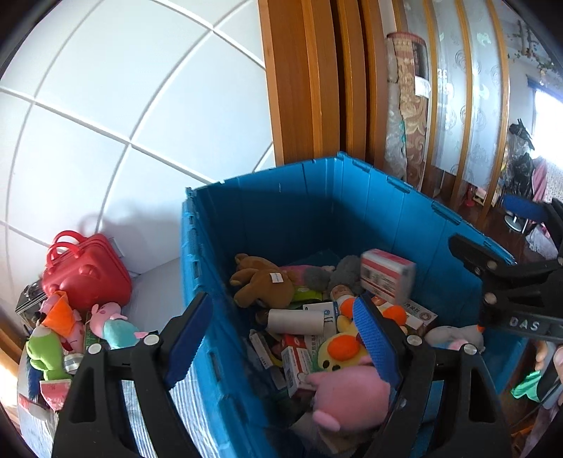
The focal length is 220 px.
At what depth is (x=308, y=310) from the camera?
1.189ft

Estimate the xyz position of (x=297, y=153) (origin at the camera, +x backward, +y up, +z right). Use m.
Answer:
(-0.642, 0.267, 0.051)

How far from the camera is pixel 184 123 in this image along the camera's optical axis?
1.697 ft

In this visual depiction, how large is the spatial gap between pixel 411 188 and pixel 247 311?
0.394m

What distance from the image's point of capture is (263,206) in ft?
1.706

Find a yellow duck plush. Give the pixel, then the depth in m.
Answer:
(340, 347), 0.255 m

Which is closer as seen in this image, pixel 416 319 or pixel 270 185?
pixel 416 319

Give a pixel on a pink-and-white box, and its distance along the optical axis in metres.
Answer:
(386, 276), 0.376 metres

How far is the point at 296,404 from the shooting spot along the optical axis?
0.753 feet

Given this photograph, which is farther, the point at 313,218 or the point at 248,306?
the point at 313,218

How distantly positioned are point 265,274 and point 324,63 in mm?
603

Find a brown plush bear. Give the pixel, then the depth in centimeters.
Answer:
[260,281], 38.2 centimeters

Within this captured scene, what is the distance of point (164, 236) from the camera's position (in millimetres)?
655

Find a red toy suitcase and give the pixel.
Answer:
(84, 271)

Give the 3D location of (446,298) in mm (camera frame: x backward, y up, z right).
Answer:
(-298, -109, 300)

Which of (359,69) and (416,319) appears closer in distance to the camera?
(416,319)

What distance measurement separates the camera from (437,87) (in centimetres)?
68.3

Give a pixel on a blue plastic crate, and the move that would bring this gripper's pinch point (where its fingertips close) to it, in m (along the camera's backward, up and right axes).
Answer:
(369,211), offset (-0.332, 0.096, 0.202)

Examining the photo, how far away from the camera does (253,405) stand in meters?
0.147

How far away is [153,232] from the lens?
2.054ft

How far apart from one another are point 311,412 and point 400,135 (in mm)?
1018

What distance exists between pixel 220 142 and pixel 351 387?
673 millimetres

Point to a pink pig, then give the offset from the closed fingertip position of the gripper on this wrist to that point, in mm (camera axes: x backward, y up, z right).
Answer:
[116,322], offset (-271, -179, -419)
